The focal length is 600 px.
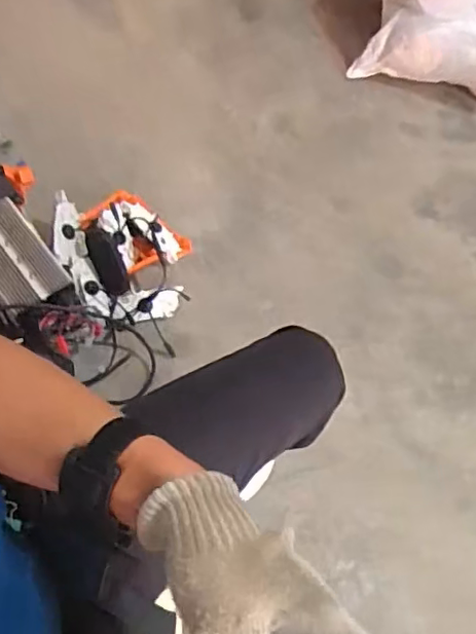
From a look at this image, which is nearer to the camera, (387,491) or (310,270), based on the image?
(387,491)

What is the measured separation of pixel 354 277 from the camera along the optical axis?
127.2cm

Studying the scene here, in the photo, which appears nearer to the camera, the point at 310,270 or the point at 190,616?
the point at 190,616

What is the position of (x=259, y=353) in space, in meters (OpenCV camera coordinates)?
(0.023, 0.042, 0.653)

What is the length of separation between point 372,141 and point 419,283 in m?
0.362

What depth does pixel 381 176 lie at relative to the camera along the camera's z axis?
4.503ft

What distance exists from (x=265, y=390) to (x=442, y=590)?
0.631m

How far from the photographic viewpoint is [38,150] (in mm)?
1537

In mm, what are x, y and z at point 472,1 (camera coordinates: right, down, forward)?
(467, -628, 1307)

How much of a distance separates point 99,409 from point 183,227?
1074 millimetres

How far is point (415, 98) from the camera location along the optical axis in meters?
1.493

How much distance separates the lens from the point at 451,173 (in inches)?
55.38

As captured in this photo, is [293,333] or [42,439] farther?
[293,333]

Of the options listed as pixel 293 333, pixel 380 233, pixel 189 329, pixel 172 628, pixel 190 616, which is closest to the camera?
pixel 190 616

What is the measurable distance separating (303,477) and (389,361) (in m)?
0.306

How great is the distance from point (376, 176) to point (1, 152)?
82.7cm

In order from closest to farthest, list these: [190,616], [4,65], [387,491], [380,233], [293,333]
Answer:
[190,616], [293,333], [387,491], [380,233], [4,65]

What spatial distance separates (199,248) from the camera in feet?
4.200

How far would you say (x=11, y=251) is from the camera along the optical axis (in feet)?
3.460

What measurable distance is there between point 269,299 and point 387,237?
11.35 inches

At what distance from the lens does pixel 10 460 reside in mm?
358

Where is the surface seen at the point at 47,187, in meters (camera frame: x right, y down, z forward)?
(-0.475, -0.320, 1.495)

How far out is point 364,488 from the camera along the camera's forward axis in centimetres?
106.2
